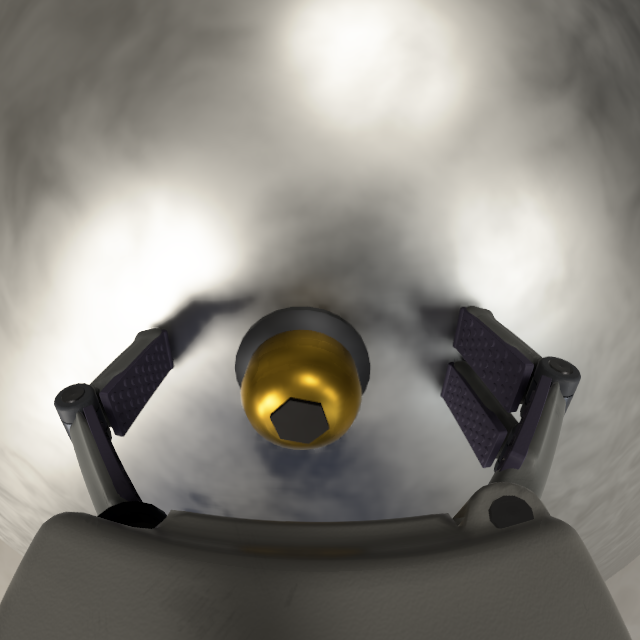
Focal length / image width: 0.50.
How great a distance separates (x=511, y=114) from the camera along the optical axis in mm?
92

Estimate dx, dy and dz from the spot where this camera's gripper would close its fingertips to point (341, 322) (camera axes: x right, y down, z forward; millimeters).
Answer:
(12, -12, -10)

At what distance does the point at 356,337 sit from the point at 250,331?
0.041 m

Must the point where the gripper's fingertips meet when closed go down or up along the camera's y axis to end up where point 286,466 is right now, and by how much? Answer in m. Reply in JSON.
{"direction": "down", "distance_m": 0.064}

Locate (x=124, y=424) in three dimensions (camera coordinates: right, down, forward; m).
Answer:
(-0.064, 0.034, 0.088)

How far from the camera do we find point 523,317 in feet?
0.412

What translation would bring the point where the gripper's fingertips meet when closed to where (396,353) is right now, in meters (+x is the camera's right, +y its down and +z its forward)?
(0.036, 0.001, 0.001)

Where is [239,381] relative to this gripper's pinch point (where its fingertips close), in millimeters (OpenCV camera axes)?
(-30, 12, -1)

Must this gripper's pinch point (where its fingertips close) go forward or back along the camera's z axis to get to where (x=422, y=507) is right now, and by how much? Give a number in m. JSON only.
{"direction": "forward", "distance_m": 0.048}

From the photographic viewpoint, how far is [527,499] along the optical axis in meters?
0.038

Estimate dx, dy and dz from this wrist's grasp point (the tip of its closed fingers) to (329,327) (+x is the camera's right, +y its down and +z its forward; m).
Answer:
(0.007, -0.010, -0.011)

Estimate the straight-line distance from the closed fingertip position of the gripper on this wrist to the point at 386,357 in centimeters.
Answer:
3.2

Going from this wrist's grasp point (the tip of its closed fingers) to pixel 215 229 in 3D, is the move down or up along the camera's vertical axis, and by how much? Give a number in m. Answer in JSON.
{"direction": "up", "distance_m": 0.046}

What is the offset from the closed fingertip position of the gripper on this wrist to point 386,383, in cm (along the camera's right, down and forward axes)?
(3.3, 1.5, 0.7)

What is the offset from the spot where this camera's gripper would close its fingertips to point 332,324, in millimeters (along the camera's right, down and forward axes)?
(8, -12, -11)

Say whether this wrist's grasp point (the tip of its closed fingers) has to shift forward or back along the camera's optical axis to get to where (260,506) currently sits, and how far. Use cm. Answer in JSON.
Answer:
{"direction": "forward", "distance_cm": 4.3}

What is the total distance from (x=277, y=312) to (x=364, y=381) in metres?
0.045

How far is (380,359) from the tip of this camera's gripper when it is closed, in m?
0.029

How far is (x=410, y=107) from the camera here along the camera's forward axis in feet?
0.305
